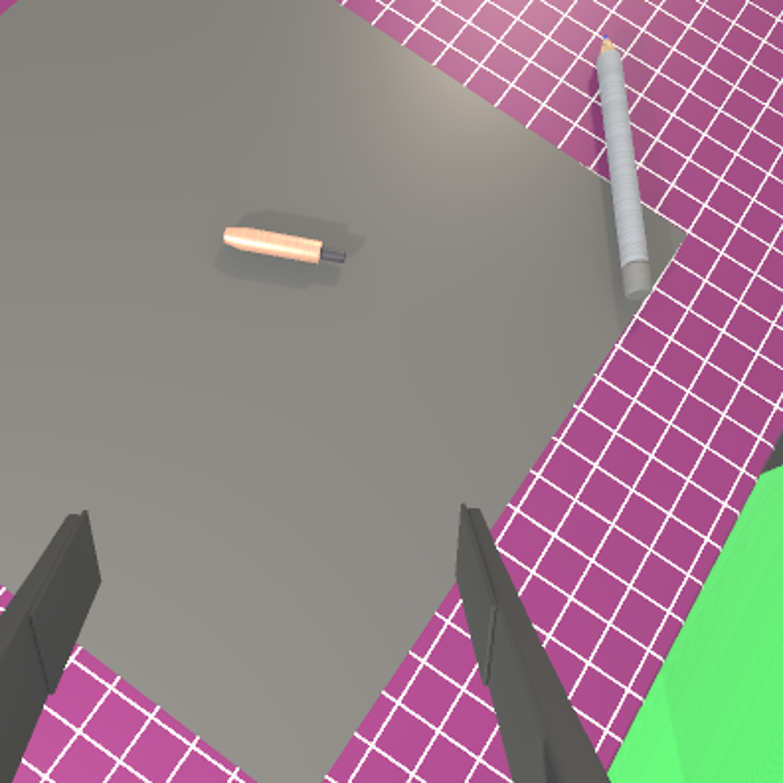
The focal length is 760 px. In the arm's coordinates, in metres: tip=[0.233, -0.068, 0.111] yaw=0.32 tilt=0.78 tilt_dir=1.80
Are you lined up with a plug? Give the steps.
Plug: pixel (281, 246)
Going straight down, the gripper lands at: (268, 619)
Gap right in the picture ≈ 0.004 m
Gap up in the picture ≈ 0.154 m
Picture right, in the arm's axes = (cos(yaw), sin(yaw)) = (cos(0.32), sin(0.32)) = (0.949, 0.315)
Picture up, in the arm's axes = (-sin(yaw), cos(yaw)) = (-0.315, 0.949)
Move = gap right × picture right + gap up × picture up = 0.004 × (0.949, 0.315) + 0.154 × (-0.315, 0.949) = (-0.045, 0.147) m
New position = tip + move = (0.233, -0.068) + (-0.045, 0.147) = (0.188, 0.079) m
Length of the move = √((-0.045)² + 0.147²) = 0.154 m
Lined up (within 0.02 m)? 0.154 ≥ 0.02, so no
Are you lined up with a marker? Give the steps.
Marker: pixel (623, 174)
Going straight down, the gripper lands at: (268, 619)
Gap right in the picture ≈ 0.157 m
Gap up in the picture ≈ 0.195 m
Picture right, in the arm's axes = (cos(yaw), sin(yaw)) = (cos(0.32), sin(0.32)) = (0.949, 0.315)
Picture up, in the arm's axes = (-sin(yaw), cos(yaw)) = (-0.315, 0.949)
Move = gap right × picture right + gap up × picture up = 0.157 × (0.949, 0.315) + 0.195 × (-0.315, 0.949) = (0.088, 0.235) m
New position = tip + move = (0.233, -0.068) + (0.088, 0.235) = (0.321, 0.167) m
Length of the move = √(0.088² + 0.235²) = 0.251 m
Lined up (within 0.02 m)? 0.251 ≥ 0.02, so no
